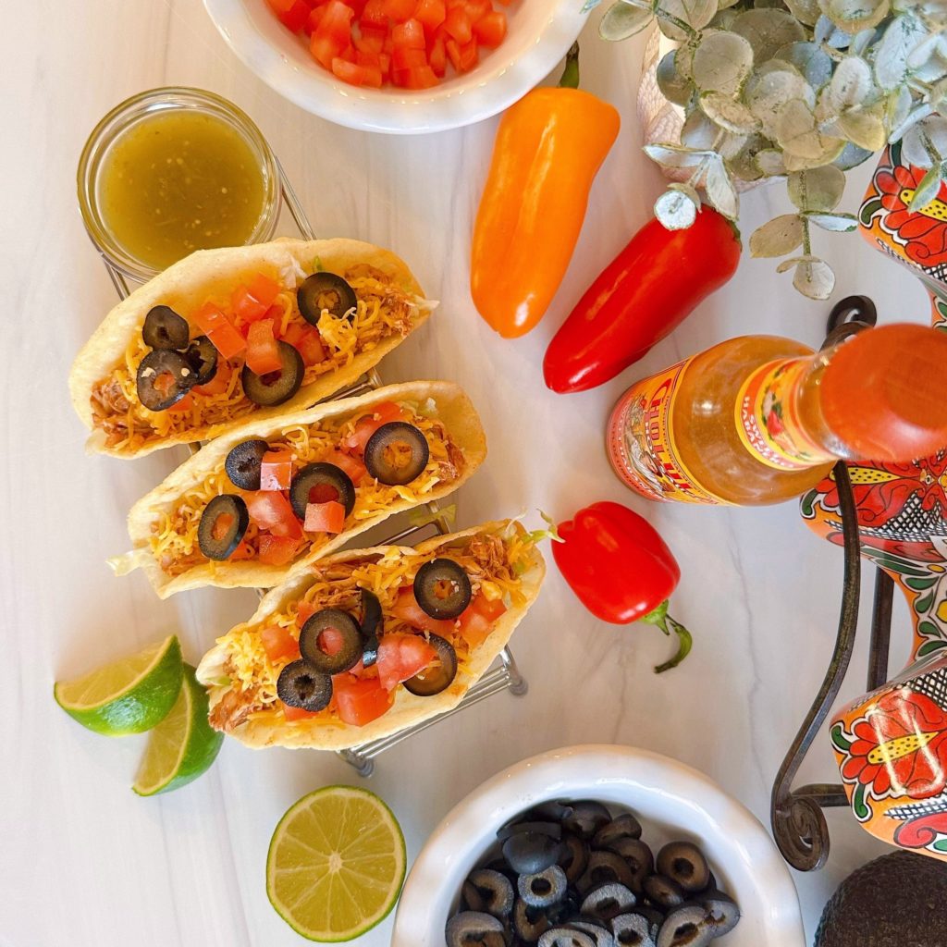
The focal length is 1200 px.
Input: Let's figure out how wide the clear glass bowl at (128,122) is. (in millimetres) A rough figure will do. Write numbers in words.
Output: sixty-four millimetres
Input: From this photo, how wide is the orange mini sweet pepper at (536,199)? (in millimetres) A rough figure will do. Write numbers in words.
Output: thirty-five millimetres
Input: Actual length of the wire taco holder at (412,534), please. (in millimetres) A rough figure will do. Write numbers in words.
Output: two hundred two millimetres
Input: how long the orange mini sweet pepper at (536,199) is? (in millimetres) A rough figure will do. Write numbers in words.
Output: one hundred two millimetres
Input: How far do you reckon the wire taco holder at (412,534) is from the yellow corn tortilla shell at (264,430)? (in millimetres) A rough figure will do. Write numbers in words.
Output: seventy-two millimetres
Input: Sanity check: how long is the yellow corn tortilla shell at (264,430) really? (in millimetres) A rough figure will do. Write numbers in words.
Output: one hundred twenty-eight millimetres
